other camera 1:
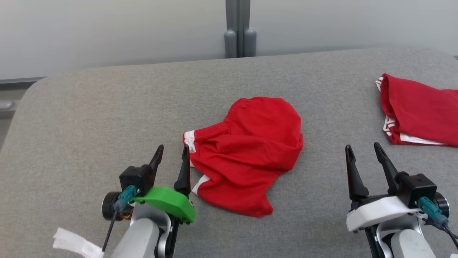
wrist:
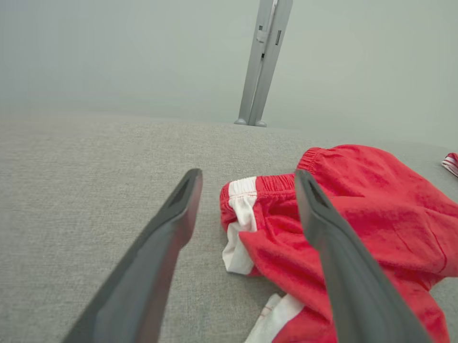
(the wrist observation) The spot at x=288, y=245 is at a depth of 0.16 meters.
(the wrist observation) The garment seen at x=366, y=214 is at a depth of 0.18 meters.
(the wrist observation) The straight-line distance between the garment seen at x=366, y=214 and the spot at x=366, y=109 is 0.71 meters.
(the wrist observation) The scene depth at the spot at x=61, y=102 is 0.65 meters.
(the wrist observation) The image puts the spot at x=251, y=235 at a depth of 0.16 meters.
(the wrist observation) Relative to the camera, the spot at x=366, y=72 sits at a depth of 0.66 meters.
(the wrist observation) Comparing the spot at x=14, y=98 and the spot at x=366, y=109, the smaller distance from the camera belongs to the spot at x=14, y=98.
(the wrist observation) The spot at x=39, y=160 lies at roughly 0.26 meters from the camera.
